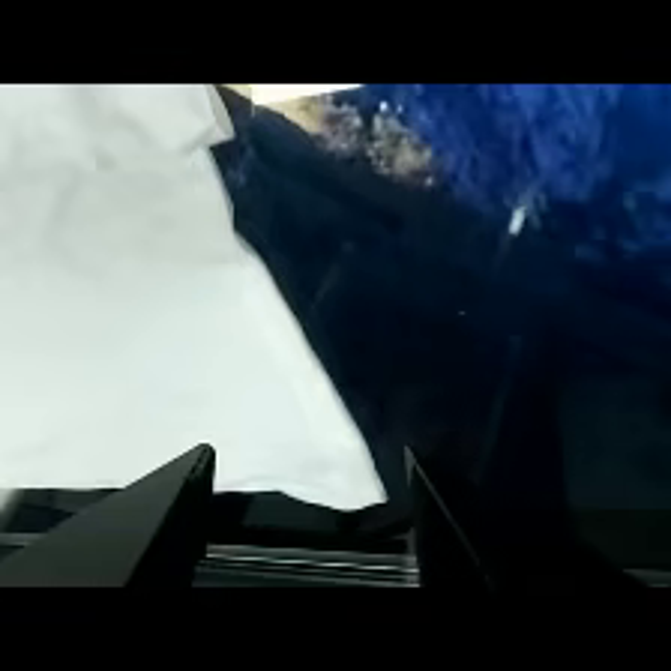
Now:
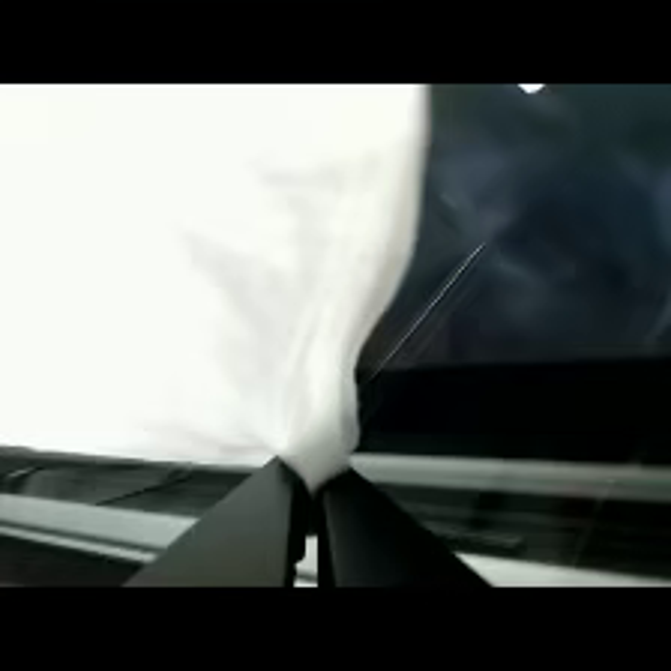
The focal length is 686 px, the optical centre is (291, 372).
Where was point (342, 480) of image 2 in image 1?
on the gripper
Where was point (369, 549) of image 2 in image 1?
on the gripper
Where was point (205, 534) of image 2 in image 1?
on the gripper
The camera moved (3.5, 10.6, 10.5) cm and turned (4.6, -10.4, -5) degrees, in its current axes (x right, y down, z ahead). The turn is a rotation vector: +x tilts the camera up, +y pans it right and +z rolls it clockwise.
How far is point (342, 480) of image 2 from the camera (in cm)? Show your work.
Match in image 1: it moves with the camera, so can't triangulate
Depth ≈ 16.8 cm
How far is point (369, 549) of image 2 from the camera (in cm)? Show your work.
Match in image 1: it moves with the camera, so can't triangulate
Depth ≈ 13.5 cm
